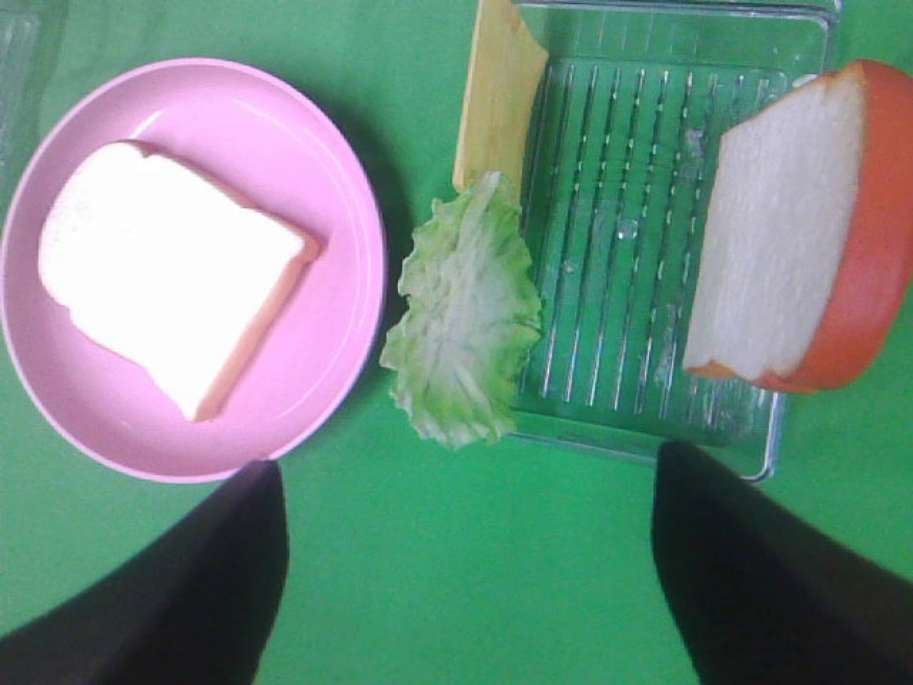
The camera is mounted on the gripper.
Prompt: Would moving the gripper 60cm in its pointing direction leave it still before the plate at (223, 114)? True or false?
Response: False.

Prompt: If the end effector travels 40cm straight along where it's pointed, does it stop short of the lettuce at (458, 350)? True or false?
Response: False.

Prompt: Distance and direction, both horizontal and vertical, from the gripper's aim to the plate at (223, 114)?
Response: Left by 11.7cm / up by 3.7cm.

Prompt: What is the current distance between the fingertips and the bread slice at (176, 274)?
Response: ~27.8cm.

